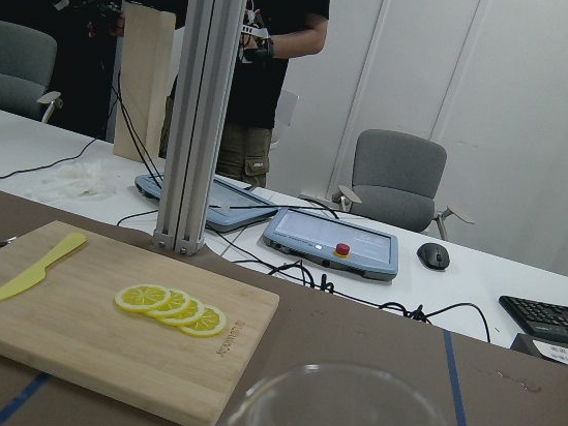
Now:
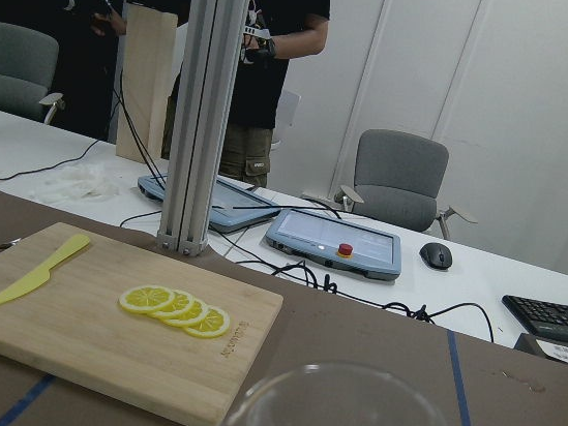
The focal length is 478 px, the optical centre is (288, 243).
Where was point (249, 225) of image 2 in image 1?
[247, 225]
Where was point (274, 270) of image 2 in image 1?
[271, 269]
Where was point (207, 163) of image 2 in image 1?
[204, 163]
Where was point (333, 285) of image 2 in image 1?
[330, 285]
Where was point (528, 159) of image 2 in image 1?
[526, 160]
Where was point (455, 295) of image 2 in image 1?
[452, 295]
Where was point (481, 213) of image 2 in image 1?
[479, 214]
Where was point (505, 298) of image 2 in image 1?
[502, 298]
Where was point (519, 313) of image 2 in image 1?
[516, 314]
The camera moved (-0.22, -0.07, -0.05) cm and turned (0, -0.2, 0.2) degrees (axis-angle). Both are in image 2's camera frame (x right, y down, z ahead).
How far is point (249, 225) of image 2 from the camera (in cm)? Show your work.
Same point in image 1: (247, 225)
Lens distortion: small
Without the rotation = (247, 225) rotated by (0, 0.2, -0.2) degrees = (249, 225)
Shift in x = 249 - 249 = 0 px, too small to triangulate
Depth by eye ≈ 109.9 cm
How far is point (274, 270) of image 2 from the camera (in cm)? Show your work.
Same point in image 1: (271, 269)
Lens distortion: small
Without the rotation = (271, 269) rotated by (0, 0.2, -0.2) degrees = (273, 269)
Shift in x = 273 - 274 = -1 px, too small to triangulate
Depth by eye ≈ 92.8 cm
